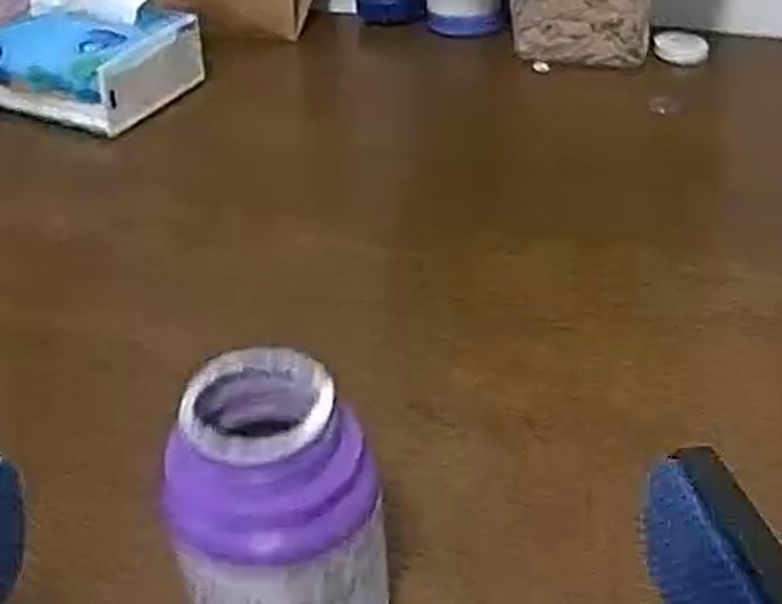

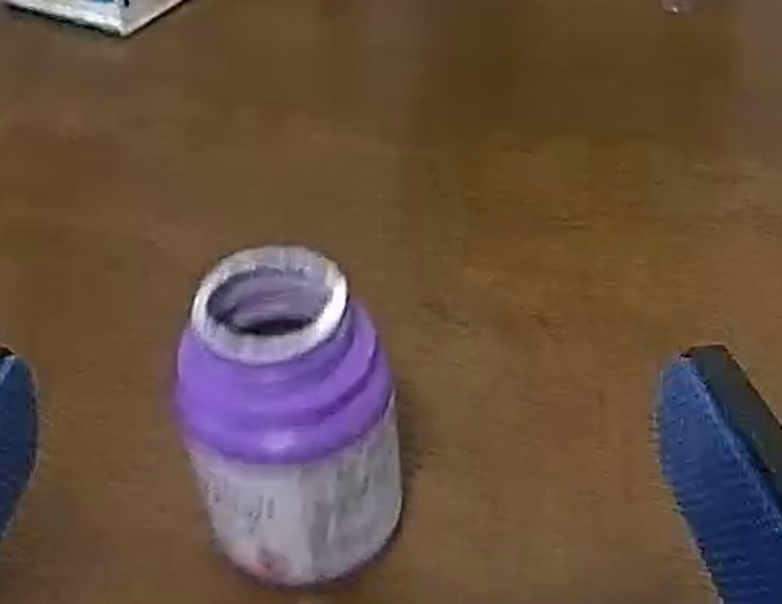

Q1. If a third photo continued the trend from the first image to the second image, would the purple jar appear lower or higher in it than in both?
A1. higher

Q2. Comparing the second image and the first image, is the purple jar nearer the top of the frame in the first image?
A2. no

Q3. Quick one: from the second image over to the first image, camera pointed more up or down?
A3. up

